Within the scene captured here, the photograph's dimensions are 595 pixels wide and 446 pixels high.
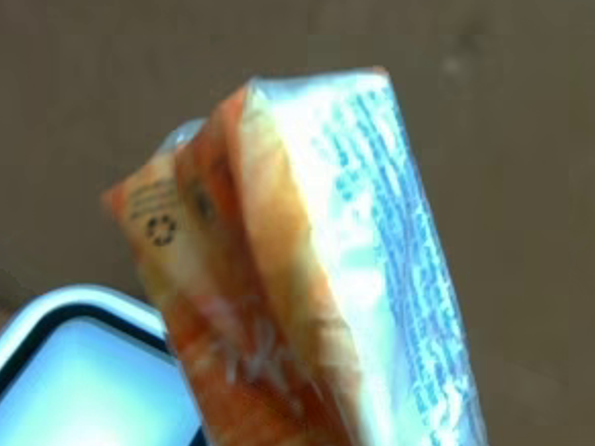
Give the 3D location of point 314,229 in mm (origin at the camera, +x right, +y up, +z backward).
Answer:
(2, -1, -77)

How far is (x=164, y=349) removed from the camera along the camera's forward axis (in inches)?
9.94

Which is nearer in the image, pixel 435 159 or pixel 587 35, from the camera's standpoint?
pixel 587 35

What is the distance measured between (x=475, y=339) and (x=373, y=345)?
0.21 m

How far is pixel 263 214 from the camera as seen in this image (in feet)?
0.26

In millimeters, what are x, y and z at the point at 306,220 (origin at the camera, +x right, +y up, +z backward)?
(1, 0, -76)

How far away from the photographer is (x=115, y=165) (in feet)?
0.95

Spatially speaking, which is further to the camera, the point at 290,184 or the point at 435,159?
the point at 435,159

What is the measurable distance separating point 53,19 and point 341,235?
21.3 centimetres

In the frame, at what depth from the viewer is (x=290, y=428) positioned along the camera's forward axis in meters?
0.09

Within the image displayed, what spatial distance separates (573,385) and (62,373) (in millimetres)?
204

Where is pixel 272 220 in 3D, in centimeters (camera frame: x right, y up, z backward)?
(-0.2, 0.0, -7.7)

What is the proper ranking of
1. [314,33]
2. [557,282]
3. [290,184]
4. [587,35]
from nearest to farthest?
[290,184] → [587,35] → [314,33] → [557,282]

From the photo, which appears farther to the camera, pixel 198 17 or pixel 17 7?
pixel 17 7

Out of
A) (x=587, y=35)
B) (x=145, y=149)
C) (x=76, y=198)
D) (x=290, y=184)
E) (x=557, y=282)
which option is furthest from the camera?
(x=76, y=198)

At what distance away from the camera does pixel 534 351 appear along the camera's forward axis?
27.0 centimetres

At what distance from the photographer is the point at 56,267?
0.34m

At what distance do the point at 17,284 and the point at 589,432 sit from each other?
0.28 metres

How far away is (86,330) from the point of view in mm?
253

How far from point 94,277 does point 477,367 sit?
18.3cm

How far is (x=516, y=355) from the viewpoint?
27.5 cm

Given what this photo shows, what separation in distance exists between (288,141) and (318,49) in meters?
0.16

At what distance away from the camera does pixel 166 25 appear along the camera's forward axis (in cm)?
24.4
